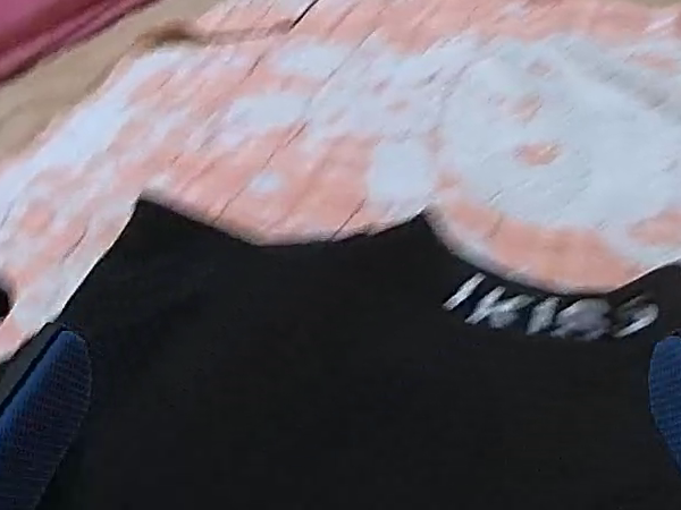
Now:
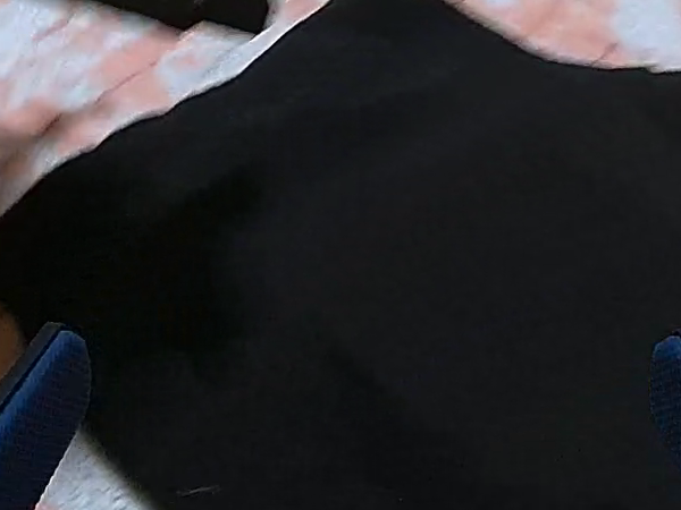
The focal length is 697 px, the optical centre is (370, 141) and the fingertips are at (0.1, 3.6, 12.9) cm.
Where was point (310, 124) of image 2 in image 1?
[106, 345]
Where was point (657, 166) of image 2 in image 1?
[384, 317]
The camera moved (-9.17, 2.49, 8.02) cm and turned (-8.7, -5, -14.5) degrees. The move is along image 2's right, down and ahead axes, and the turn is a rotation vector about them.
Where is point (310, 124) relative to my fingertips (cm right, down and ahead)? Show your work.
In image 1: (106, 345)
Lens distortion: too large to triangulate
Depth by eye ~ 24.7 cm
Right of the camera = (x - centre x) * depth / focal length = (310 - 370) * 24.7 / 697 = -2.1 cm
Down from the camera = (y - centre y) * depth / focal length = (124 - 141) * 24.7 / 697 = -0.6 cm
Offset = (right, down, depth) - fingertips = (-2.1, -0.6, 24.7) - (0.1, 3.6, 12.9) = (-2.2, -4.2, 11.8) cm
Between the fingers? no
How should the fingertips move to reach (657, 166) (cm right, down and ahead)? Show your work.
In image 1: (384, 317)
Lens distortion: too large to triangulate
Depth by eye ~ 24.1 cm
Right of the camera ~ 10.6 cm
Down from the camera ~ 0.9 cm
Offset = (right, down, depth) - fingertips = (10.6, 0.9, 24.1) - (0.1, 3.6, 12.9) = (10.5, -2.7, 11.2) cm
Between the fingers? no
